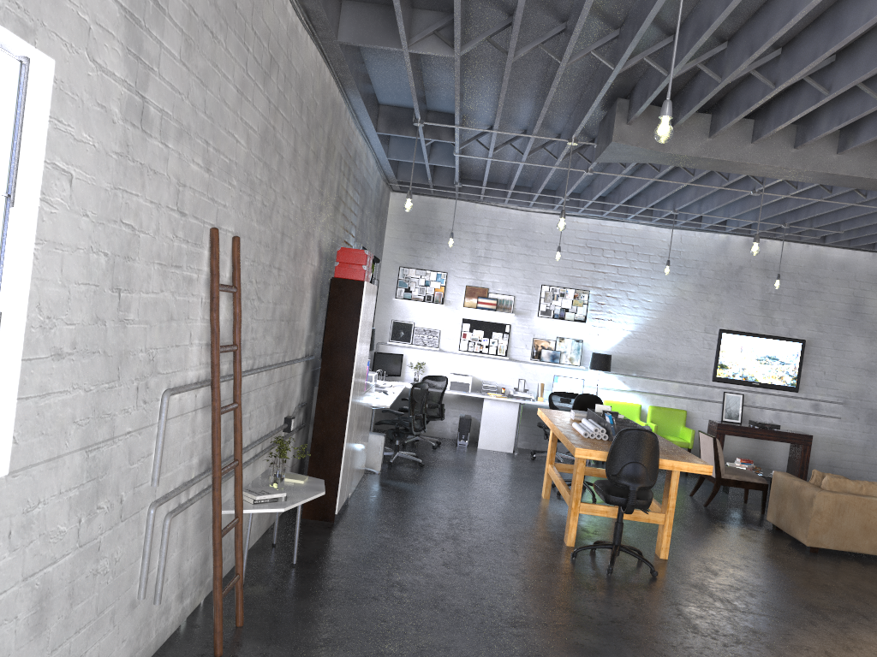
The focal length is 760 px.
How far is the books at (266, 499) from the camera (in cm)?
483.0
